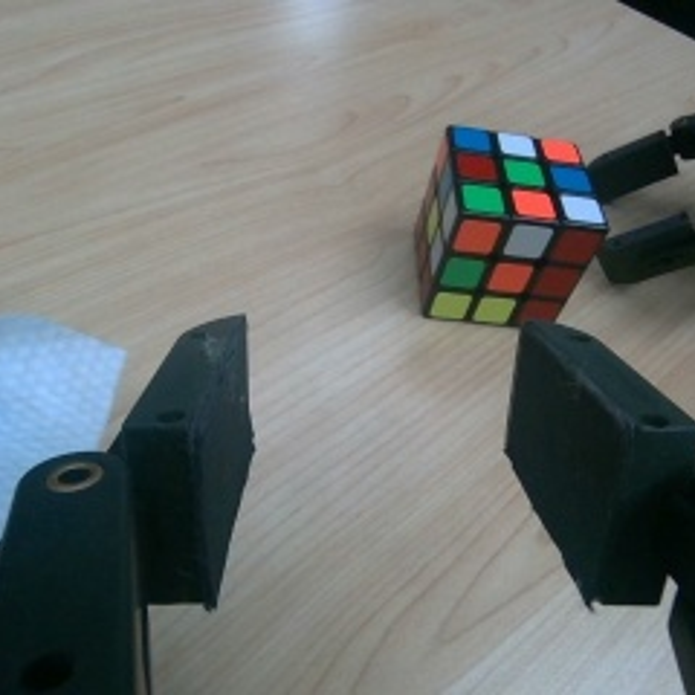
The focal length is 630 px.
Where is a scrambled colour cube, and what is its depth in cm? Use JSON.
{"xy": [511, 230], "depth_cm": 22.4}
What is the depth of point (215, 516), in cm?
8.3
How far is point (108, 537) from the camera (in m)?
0.060
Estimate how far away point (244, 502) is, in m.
0.201
